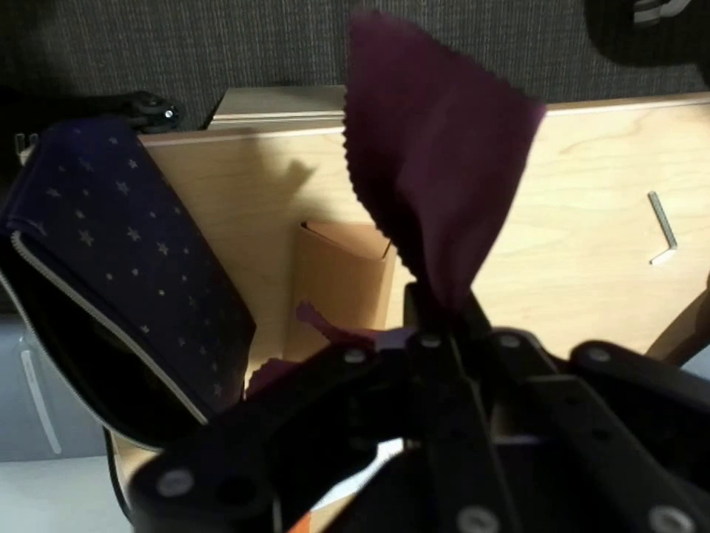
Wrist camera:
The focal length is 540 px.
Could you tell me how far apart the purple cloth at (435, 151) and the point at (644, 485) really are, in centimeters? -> 8.8 cm
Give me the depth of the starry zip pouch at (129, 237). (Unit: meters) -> 0.279 m
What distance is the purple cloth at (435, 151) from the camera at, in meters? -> 0.137 m
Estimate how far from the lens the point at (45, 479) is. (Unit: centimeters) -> 111.8 cm
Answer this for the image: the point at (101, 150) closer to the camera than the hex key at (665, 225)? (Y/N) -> Y
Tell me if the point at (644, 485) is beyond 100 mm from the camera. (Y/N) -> N
